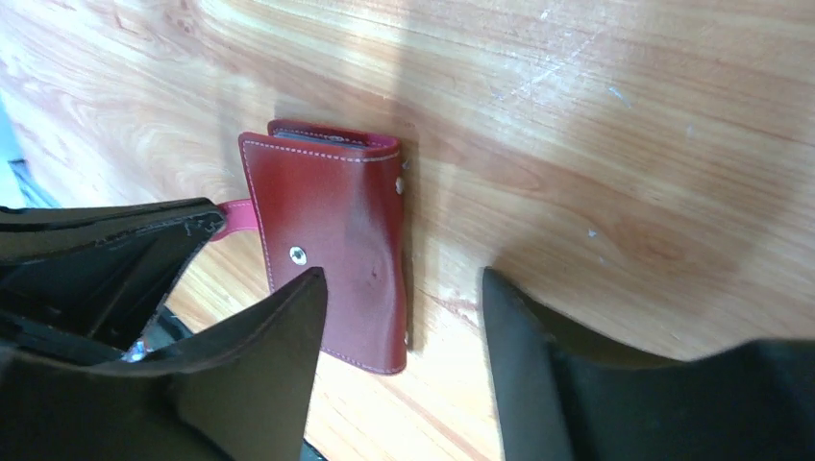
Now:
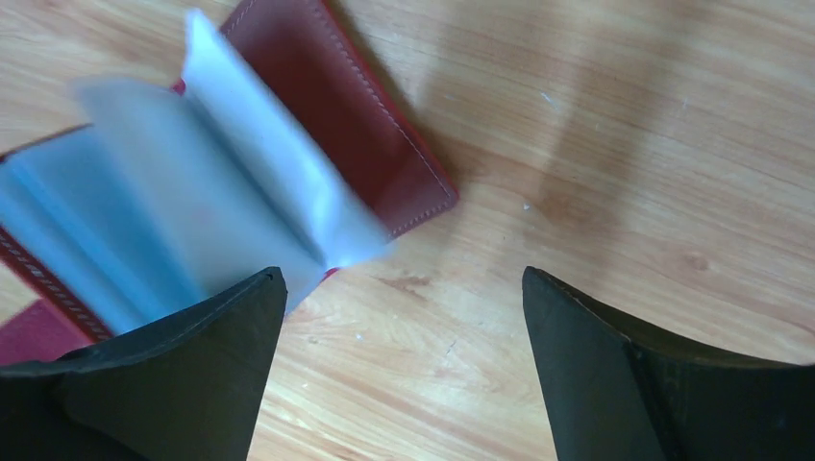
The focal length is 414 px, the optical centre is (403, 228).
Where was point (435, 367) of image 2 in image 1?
[491, 406]
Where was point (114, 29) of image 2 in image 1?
[223, 46]
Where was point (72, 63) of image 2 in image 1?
[199, 78]
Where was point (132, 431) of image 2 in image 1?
on the gripper
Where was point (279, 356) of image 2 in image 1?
[346, 358]
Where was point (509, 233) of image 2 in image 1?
[572, 264]
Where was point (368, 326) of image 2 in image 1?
[422, 345]
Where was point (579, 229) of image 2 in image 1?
[664, 268]
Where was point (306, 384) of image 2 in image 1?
[368, 392]
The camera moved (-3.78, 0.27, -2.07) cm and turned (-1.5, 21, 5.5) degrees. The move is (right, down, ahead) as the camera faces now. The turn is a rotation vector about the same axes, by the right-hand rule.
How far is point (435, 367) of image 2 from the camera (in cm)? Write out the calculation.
Match in image 1: (491, 406)
Lens distortion: small
With the camera's turn undone = (491, 406) rotated by (1.5, -21, -5.5) degrees = (353, 389)
Shift in x = 353 - 435 = -82 px
Pixels from centre = 353 - 403 = -50 px
Depth = (focal length * move right - pixels from centre * move ahead) / shift = (414 * (-3.78) - (-50) * (-2.07)) / (-82) = (-1564.92 - 103.5) / (-82) = -1668.42 / (-82) = 20.3 cm
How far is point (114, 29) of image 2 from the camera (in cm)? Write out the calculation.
Match in image 1: (223, 46)
Lens distortion: small
With the camera's turn undone = (223, 46) rotated by (1.5, -21, -5.5) degrees = (-34, 8)
Shift in x = -34 - 114 = -148 px
Pixels from centre = -34 - 403 = -437 px
Depth = (focal length * move right - pixels from centre * move ahead) / shift = (414 * (-3.78) - (-437) * (-2.07)) / (-148) = (-1564.92 - 904.59) / (-148) = -2469.51 / (-148) = 16.7 cm
